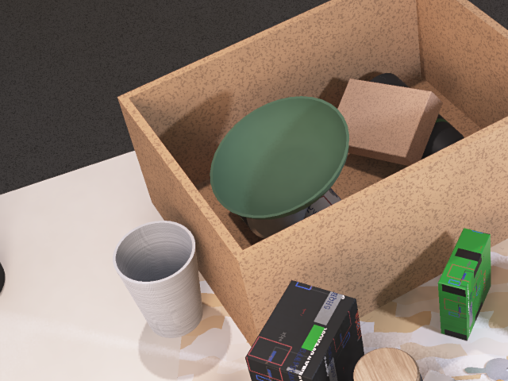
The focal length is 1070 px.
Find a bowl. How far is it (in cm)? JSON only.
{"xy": [280, 158], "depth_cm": 115.3}
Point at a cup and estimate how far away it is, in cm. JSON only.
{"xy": [159, 260], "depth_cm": 116.5}
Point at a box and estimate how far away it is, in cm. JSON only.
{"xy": [388, 121], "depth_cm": 123.1}
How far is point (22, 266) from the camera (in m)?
1.272
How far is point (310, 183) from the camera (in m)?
1.113
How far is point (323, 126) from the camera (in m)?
1.139
